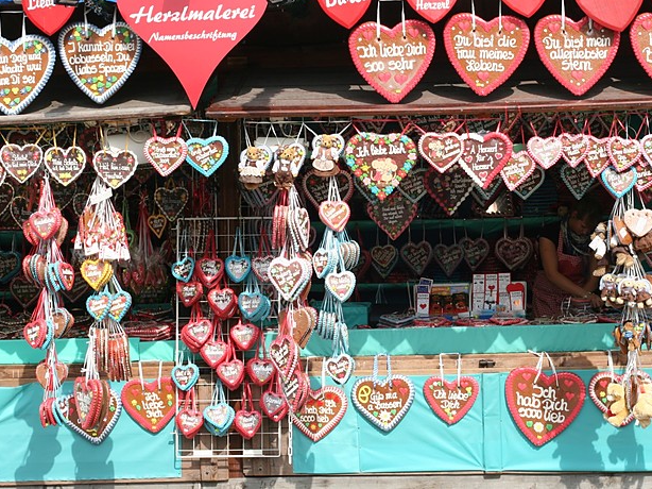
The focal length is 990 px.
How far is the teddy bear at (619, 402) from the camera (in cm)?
607.8
